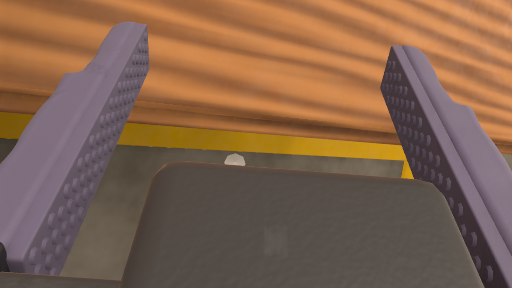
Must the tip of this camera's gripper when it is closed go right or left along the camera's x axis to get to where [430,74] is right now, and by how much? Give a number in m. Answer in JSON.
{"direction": "right", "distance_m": 0.049}

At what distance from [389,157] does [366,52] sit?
1305 millimetres

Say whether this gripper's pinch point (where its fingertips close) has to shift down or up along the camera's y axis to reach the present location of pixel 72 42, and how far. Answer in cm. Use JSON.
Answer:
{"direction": "up", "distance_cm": 6.9}

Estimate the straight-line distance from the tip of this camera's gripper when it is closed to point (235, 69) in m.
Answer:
0.42

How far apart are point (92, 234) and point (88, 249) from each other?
0.04 metres

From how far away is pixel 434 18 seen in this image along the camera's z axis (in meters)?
0.76

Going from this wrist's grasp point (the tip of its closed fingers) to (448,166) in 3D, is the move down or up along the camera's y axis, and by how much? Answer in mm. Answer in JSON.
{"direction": "down", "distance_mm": 35}

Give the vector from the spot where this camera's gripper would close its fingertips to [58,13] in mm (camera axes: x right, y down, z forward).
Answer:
(-191, -94, 293)

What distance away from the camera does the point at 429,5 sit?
74.5cm

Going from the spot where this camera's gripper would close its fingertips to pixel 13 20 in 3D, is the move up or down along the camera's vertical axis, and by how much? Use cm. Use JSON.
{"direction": "up", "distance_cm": 8.2}

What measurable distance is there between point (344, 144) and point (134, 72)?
5.482ft

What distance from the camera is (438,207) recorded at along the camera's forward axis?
48mm

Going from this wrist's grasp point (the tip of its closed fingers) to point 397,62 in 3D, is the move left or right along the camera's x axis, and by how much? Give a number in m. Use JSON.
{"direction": "right", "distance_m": 0.041}

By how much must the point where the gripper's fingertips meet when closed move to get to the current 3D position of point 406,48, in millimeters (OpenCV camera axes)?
(45, -1, -7)

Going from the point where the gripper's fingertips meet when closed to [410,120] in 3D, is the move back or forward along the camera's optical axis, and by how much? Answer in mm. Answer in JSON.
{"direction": "back", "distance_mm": 30}

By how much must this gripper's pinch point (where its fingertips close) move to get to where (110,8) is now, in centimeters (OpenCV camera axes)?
(-15.0, -10.6, 31.9)

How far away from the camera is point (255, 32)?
0.58 m

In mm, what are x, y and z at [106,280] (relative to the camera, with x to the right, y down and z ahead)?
(-20, 18, 64)

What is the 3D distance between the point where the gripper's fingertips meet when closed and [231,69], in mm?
413

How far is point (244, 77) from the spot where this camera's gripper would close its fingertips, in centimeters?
42.3
